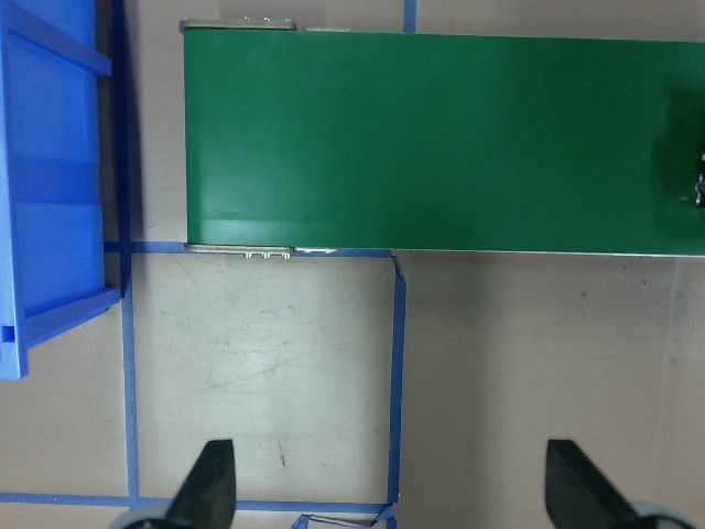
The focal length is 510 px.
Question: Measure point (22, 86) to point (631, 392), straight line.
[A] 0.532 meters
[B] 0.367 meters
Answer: [A]

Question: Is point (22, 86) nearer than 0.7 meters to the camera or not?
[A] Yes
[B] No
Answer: [A]

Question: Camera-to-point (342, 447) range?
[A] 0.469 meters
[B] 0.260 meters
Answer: [A]

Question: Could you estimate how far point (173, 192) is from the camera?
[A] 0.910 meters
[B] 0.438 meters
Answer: [B]

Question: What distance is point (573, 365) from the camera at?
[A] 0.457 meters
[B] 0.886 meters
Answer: [A]

